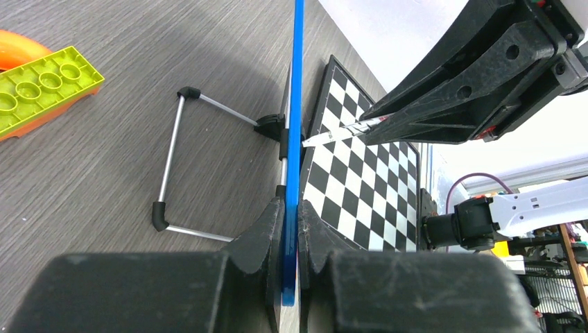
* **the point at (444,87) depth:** 0.191 m
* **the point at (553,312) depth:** 3.036 m
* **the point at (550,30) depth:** 0.146 m
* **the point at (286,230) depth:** 0.098 m
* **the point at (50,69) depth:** 0.218 m
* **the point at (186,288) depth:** 0.032 m
